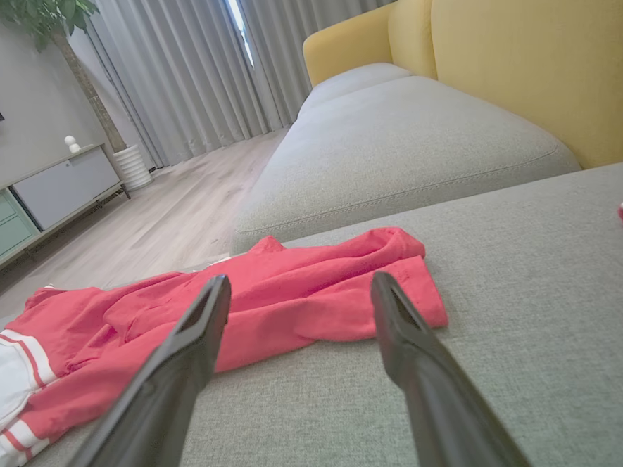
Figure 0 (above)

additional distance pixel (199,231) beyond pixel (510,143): 1.102 metres
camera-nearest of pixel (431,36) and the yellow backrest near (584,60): the yellow backrest near (584,60)
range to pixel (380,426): 0.171 metres
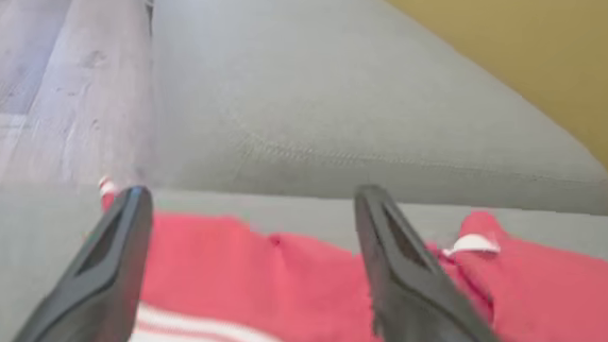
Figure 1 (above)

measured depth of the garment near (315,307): 0.248 metres
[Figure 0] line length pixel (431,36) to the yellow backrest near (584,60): 1.002 metres
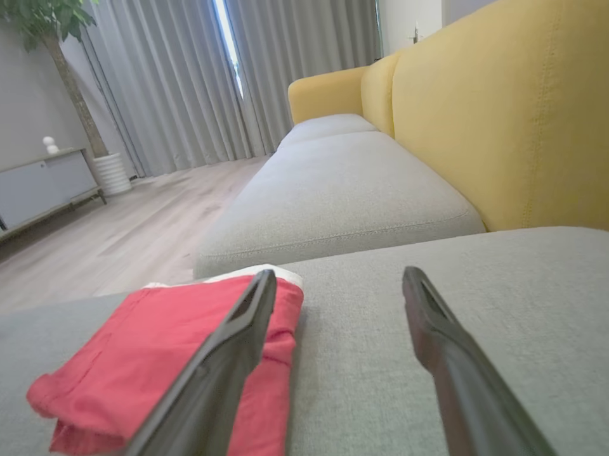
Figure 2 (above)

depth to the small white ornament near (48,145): 2.595 metres
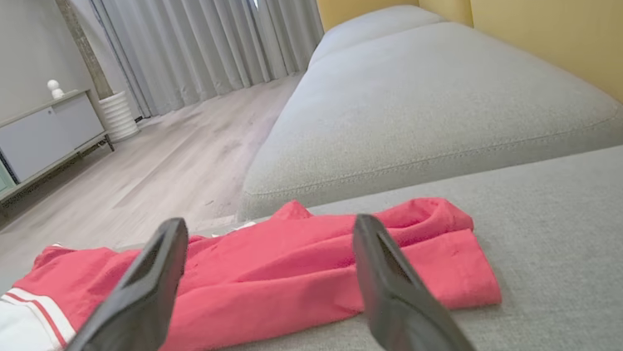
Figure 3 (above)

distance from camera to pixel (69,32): 3.147 metres
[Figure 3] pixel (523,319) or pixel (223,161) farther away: pixel (223,161)
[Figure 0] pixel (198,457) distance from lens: 0.179 metres
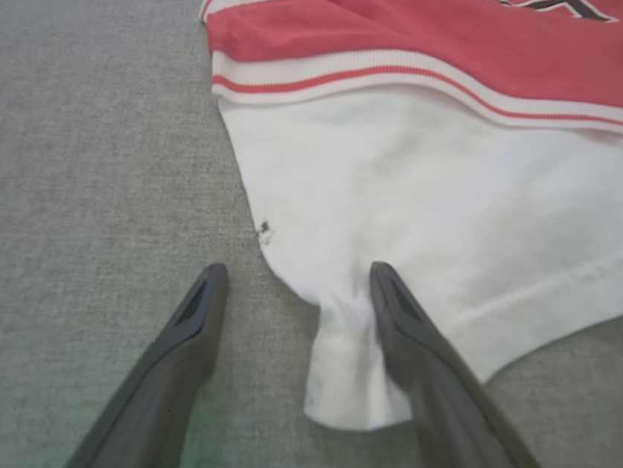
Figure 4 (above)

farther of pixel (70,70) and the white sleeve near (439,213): pixel (70,70)
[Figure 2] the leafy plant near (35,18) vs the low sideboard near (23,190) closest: the low sideboard
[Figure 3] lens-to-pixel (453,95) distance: 0.665 metres
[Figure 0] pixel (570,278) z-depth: 0.225 metres
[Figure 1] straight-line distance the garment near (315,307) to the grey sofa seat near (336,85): 0.437 metres
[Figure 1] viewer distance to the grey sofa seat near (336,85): 0.649 metres
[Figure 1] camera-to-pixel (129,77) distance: 1.345 metres
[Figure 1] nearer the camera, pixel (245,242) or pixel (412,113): pixel (245,242)
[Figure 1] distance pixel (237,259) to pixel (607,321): 0.204 metres
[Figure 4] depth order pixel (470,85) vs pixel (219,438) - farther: pixel (470,85)
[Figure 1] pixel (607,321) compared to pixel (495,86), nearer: pixel (607,321)
